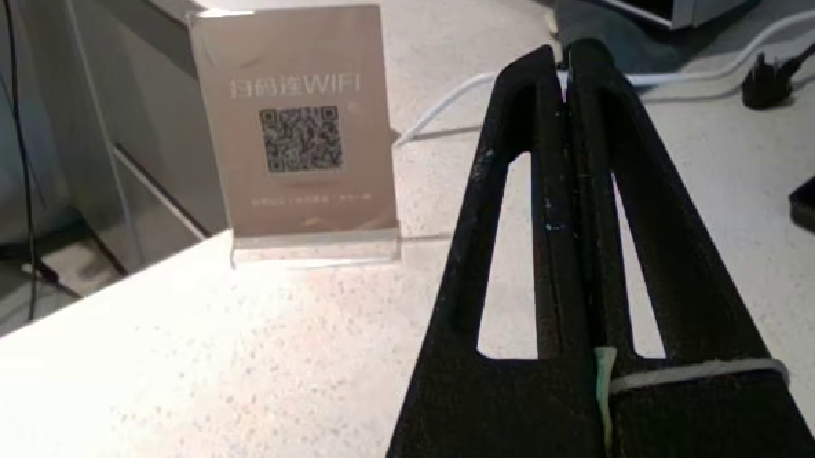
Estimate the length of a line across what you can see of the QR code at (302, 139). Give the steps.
Actual size ≈ 4.3 cm
Opposite edges: (265, 142), (340, 136)
Apparent size = √((340 - 265)² + (142 - 136)²) = 75 px
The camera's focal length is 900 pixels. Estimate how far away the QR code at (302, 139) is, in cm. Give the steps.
Distance from the camera = focal length · actual size / apparent size = 900 · 4.3 / 75 = 51.6 cm
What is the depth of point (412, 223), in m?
0.565
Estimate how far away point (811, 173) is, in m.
0.604
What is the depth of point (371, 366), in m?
0.468
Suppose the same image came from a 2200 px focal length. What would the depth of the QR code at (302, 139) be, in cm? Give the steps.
Distance from the camera = focal length · actual size / apparent size = 2200 · 4.3 / 75 = 126.1 cm
